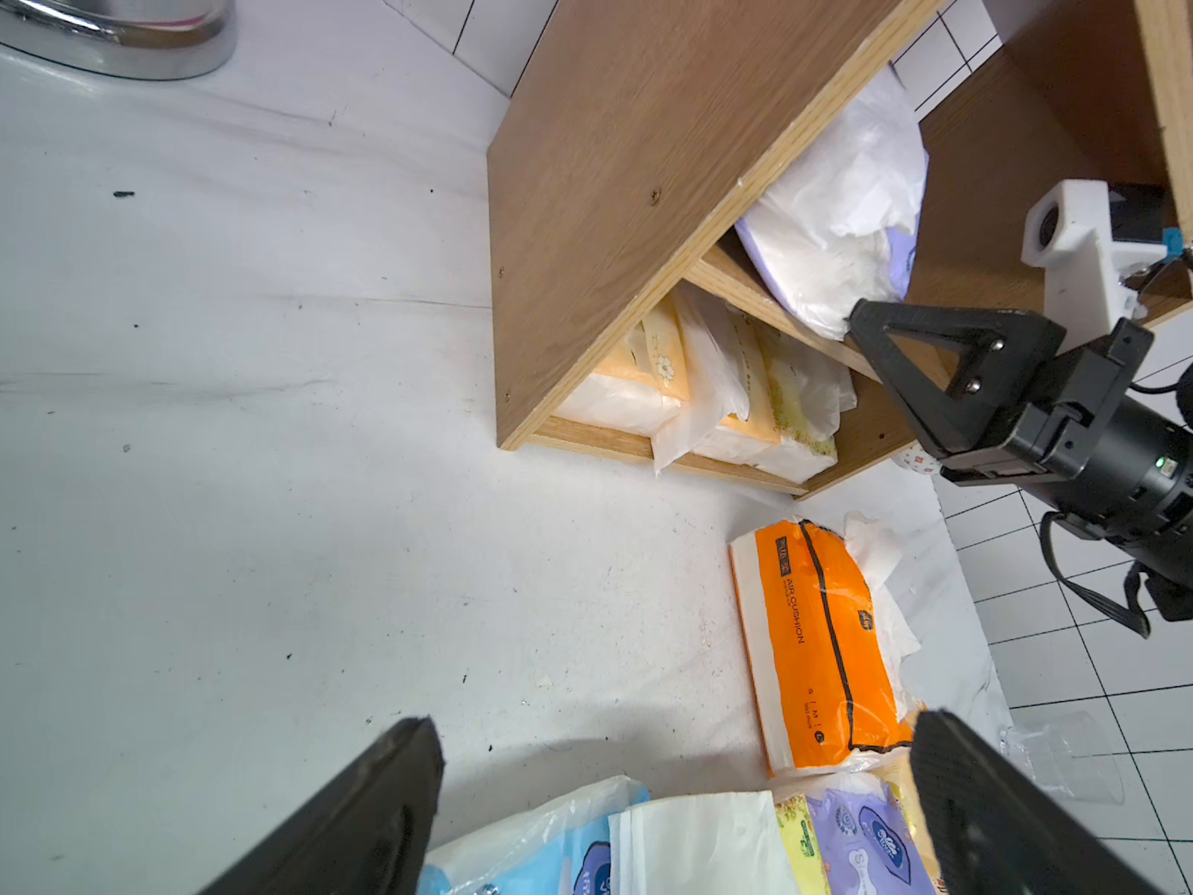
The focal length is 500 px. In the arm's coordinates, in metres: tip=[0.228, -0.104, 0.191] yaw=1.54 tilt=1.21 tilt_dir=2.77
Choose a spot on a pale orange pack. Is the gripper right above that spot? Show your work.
Pale orange pack: pixel (804, 594)
Going straight down, the gripper lands at: (369, 780)
Gap right in the image ≈ 0.231 m
Gap up in the image ≈ 0.109 m
Image right, in the arm's axes = (cos(yaw), sin(yaw)) = (cos(1.54), sin(1.54)) = (0.031, 1.000)
Image up, in the arm's axes = (-sin(yaw), cos(yaw)) = (-1.000, 0.031)
Move = gap right × image right + gap up × image up = 0.231 × (0.031, 1.000) + 0.109 × (-1.000, 0.031) = (-0.102, 0.234) m
Goal = tip + move = (0.228, -0.104) + (-0.102, 0.234) = (0.126, 0.130) m
Distance to move = √((-0.102)² + 0.234²) = 0.255 m
Lined up (within 0.02 m)? 0.255 ≥ 0.02, so no
